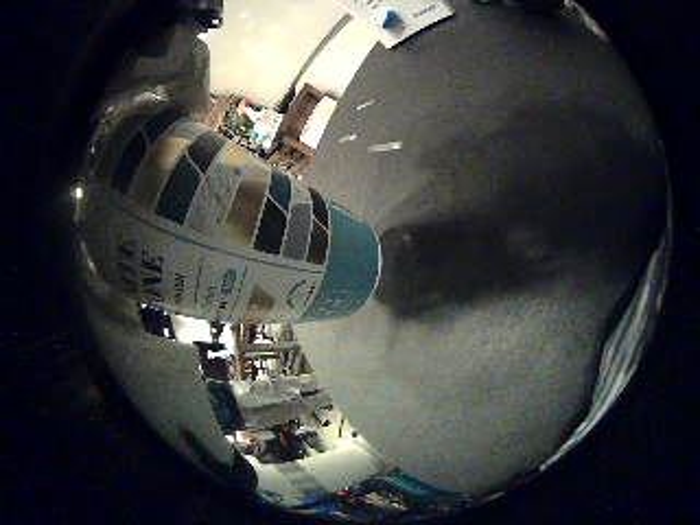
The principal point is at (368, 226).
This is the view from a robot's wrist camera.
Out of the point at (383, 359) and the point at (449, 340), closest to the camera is the point at (449, 340).
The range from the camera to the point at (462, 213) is 9.7 centimetres.
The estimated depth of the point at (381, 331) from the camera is 11.6 centimetres.
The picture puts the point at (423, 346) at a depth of 9.0 centimetres.
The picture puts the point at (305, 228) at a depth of 6.7 centimetres.
